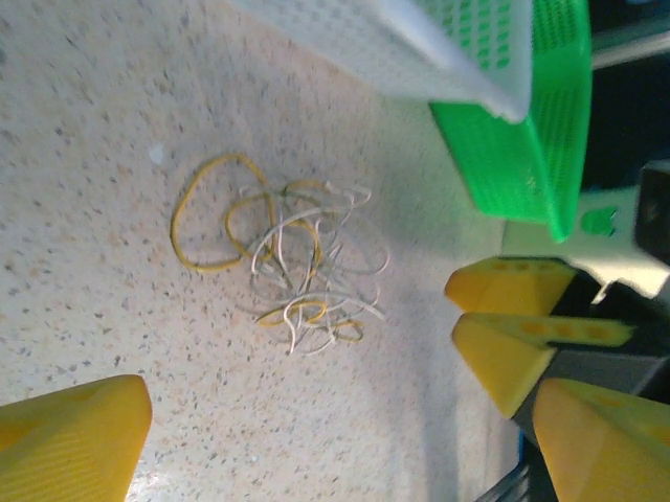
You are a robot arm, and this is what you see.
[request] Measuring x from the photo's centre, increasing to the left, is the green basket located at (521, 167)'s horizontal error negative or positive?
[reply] negative
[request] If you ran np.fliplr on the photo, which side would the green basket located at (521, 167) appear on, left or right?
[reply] left
